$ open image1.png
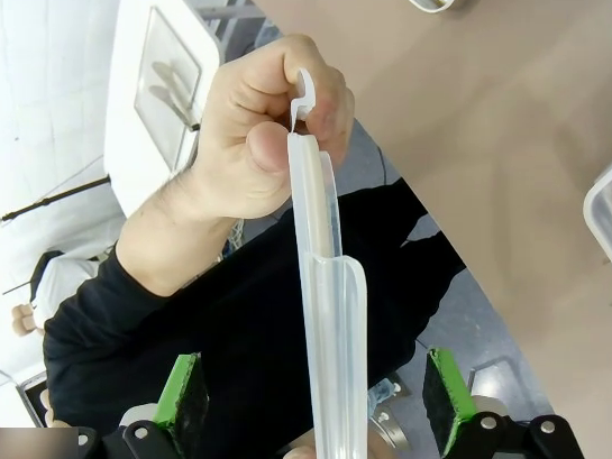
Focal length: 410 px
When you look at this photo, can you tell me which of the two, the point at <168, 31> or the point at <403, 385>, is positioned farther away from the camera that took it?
The point at <403, 385>
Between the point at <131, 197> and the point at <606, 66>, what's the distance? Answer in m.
~1.62 meters
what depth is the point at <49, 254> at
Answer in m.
~2.62 meters
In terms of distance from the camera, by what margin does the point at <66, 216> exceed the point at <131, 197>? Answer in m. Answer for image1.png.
~1.01 meters
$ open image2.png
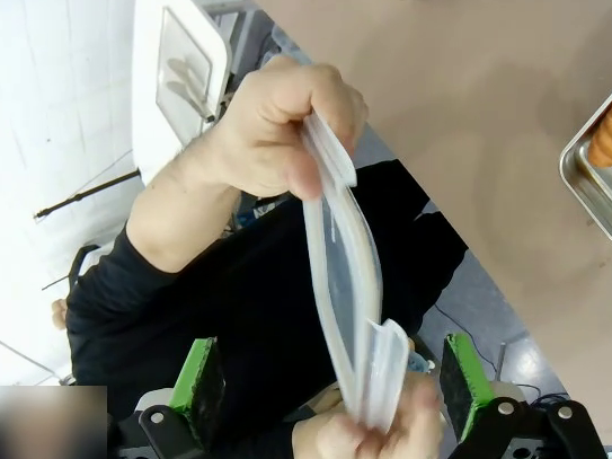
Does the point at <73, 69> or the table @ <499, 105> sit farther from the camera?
The point at <73, 69>
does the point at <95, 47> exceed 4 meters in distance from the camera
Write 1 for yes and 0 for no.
0
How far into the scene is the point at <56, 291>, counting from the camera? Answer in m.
~3.09 meters
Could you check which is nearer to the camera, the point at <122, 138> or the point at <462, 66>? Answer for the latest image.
The point at <462, 66>
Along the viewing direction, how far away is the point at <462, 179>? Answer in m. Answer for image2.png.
~0.54 meters
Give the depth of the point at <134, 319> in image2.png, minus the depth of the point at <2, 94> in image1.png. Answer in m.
-0.97 meters
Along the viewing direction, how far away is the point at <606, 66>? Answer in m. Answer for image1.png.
~0.32 meters
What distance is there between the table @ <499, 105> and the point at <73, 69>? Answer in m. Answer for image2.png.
~2.05 meters
